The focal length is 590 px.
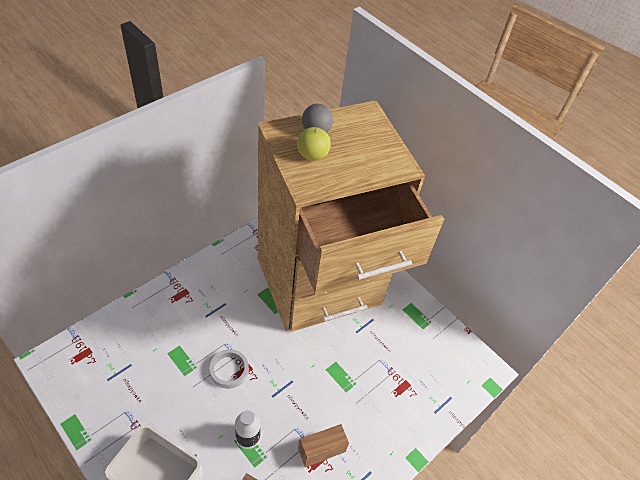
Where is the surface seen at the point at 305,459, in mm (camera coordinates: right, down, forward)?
(-32, 483, 1289)

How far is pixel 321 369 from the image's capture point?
1.47 m

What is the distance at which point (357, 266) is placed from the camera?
1.16 meters

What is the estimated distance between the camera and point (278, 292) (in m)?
1.50

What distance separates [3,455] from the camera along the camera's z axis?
203.8cm

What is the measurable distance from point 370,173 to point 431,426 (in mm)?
642

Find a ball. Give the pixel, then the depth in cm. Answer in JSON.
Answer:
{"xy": [317, 117], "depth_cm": 120.2}

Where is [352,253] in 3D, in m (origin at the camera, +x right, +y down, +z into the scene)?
(0.063, 0.026, 1.129)

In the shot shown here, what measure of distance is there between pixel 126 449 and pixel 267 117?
2.26 meters

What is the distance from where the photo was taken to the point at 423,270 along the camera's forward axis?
176.1 cm

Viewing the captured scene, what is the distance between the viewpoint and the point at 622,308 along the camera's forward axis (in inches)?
104.07

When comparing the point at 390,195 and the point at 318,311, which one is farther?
the point at 318,311

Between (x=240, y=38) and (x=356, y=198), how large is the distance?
8.495ft

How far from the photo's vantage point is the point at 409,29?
3.84 m

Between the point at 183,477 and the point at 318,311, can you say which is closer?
the point at 183,477

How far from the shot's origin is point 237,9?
3.81 metres

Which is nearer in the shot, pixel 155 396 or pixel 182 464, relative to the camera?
pixel 182 464

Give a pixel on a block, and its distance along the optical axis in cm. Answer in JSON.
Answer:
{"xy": [323, 445], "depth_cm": 129.2}

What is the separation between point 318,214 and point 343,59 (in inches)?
97.84
